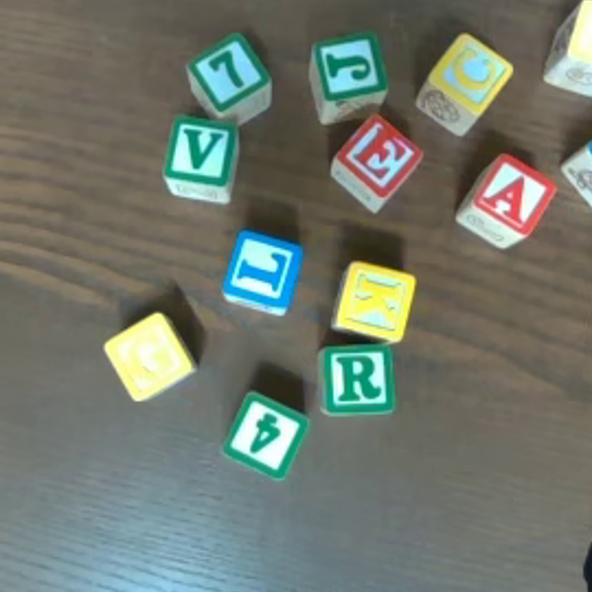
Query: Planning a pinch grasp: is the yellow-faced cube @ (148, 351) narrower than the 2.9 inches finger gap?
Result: Yep.
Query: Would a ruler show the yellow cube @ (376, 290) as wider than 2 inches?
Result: Nope.
